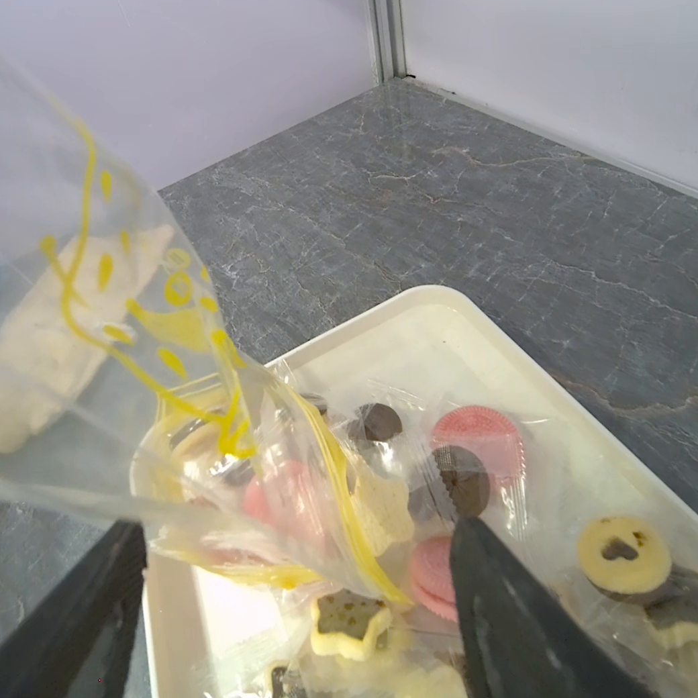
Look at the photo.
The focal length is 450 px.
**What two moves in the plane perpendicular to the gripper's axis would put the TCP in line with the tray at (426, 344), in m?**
It's 0.084 m to the right and 0.070 m down.

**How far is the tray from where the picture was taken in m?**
Approximately 0.289 m.

